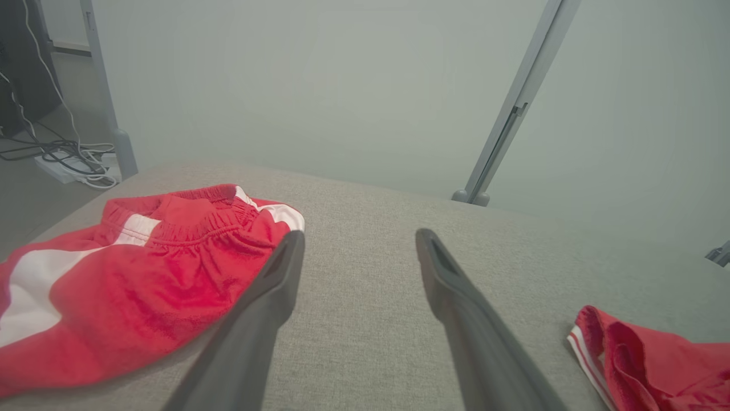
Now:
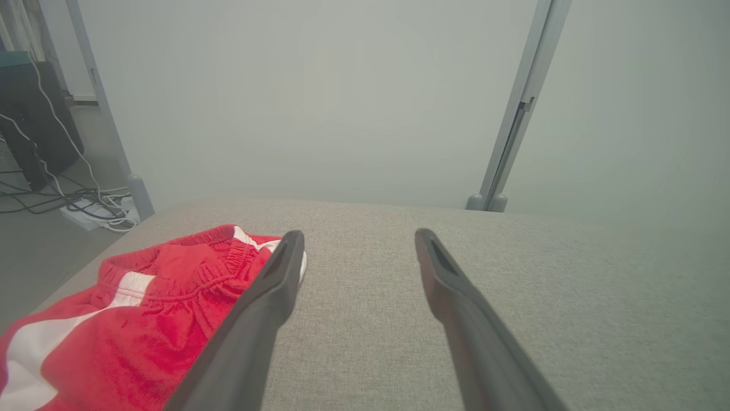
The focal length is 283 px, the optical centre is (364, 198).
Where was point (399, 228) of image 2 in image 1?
[391, 208]
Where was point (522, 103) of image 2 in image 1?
[516, 107]
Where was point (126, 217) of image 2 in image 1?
[106, 174]
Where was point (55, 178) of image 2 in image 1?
[31, 125]
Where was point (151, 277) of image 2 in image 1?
[157, 222]
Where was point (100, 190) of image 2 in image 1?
[79, 144]
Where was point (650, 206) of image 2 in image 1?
[618, 219]
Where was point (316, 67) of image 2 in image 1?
[323, 43]
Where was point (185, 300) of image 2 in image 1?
[191, 245]
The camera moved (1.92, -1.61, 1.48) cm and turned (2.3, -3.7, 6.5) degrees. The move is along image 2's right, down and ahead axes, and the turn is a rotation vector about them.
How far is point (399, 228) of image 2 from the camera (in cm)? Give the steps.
Match in image 1: (391, 208)
Lens distortion: small
Corrected for the turn = (391, 208) rotated by (-2.3, 3.7, -6.5) degrees = (411, 215)
Disparity in y = 215 - 228 = -13 px
Pixels from centre = 215 - 198 = 17 px
Depth = (focal length · move down - pixels from centre · move ahead) / disparity = (283 · (-1.61) - 17 · 1.48) / (-13) = (-455.63 - 25.16) / (-13) = -480.79 / (-13) = 37.0 cm
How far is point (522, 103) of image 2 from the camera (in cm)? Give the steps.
Match in image 1: (516, 107)
Lens distortion: small
Corrected for the turn = (516, 107) rotated by (-2.3, 3.7, -6.5) degrees = (527, 98)
Disparity in x = 527 - 522 = 5 px, too small to triangulate
Estimated depth ≈ 68.5 cm
